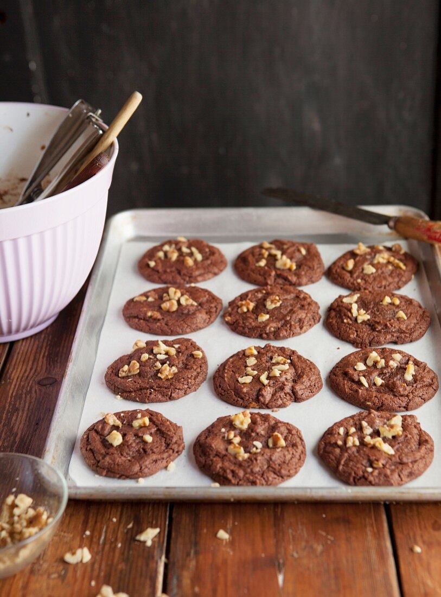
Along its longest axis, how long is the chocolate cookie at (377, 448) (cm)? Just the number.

8.6

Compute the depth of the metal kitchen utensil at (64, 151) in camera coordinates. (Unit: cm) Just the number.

94.6

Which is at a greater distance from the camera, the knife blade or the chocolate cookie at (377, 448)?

knife blade

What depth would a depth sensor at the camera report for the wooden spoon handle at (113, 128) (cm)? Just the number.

88.0

